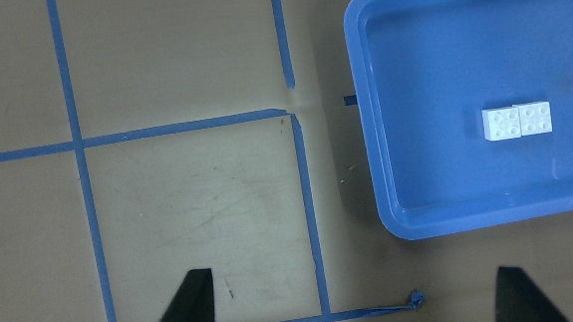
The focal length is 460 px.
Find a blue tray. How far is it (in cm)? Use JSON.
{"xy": [445, 47], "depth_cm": 50.6}
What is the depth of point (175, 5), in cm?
50.3
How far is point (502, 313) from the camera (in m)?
0.14
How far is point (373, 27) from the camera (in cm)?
50.4
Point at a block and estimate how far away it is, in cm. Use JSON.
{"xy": [501, 122], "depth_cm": 49.2}
